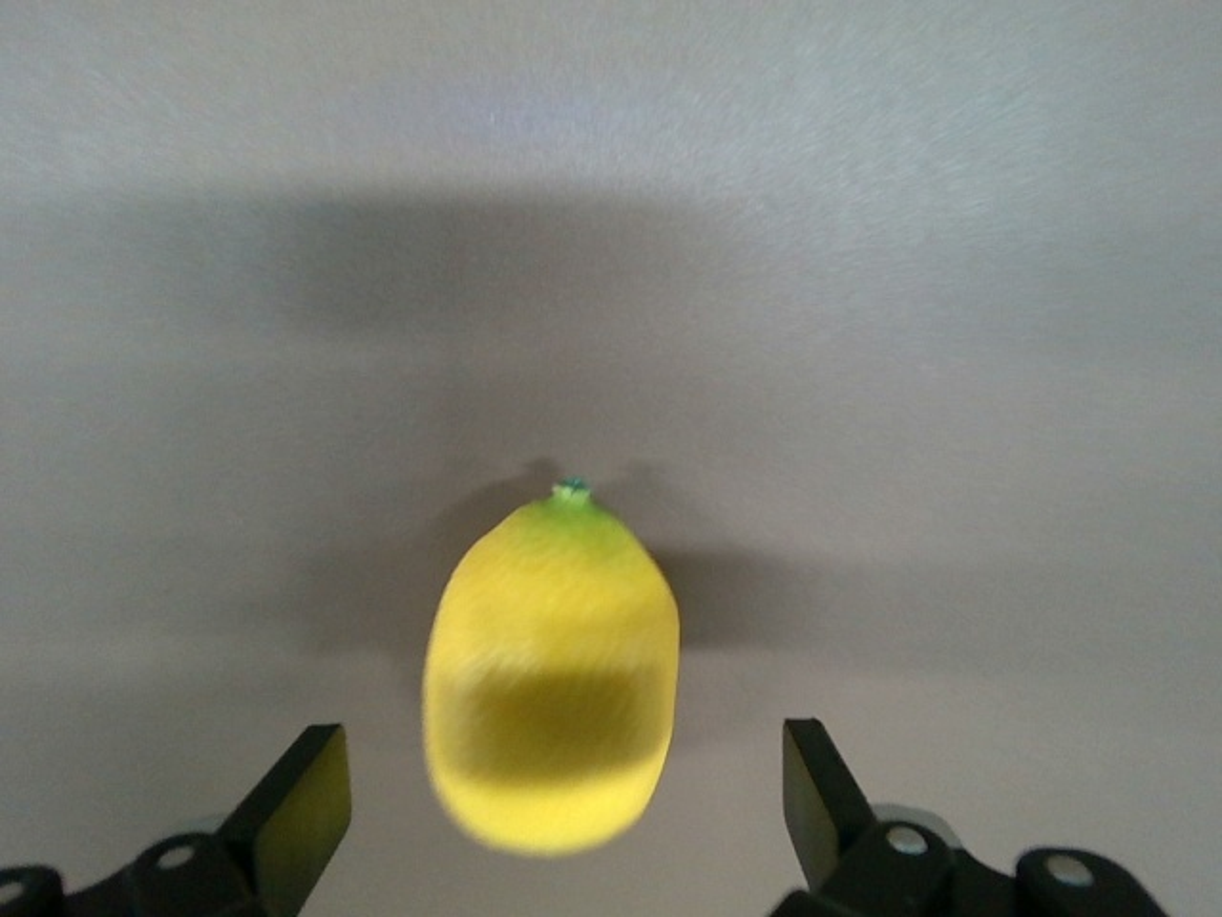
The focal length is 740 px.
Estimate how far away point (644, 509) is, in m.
0.20
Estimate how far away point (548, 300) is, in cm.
18.0
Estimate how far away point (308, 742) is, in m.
0.14
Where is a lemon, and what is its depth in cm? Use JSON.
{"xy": [554, 644], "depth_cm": 15.1}
